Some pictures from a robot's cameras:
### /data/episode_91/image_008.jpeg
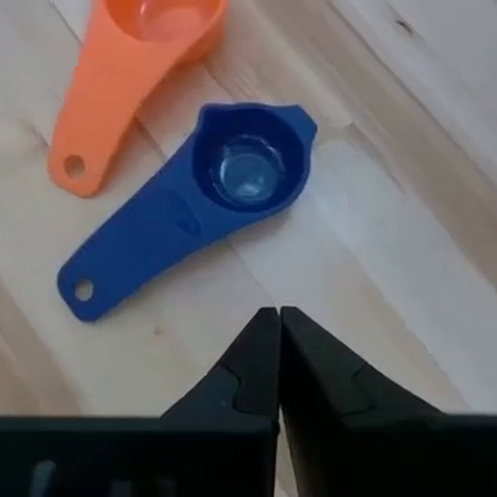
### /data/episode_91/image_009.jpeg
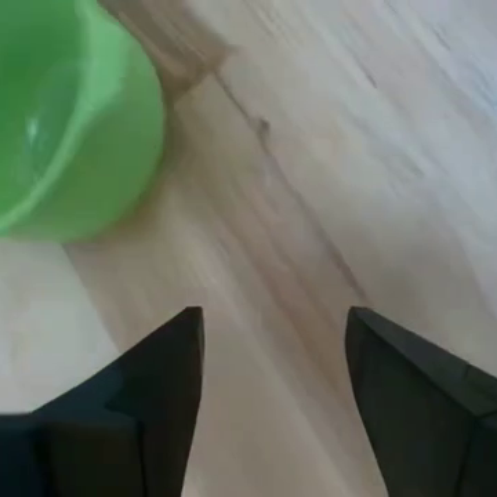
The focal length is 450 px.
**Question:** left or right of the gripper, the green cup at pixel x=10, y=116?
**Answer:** Left

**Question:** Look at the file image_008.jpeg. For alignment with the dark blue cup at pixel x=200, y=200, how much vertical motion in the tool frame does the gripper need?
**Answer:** Up 0.3 in

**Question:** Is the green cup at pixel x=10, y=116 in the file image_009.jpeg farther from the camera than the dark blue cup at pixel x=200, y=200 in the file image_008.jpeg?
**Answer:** No

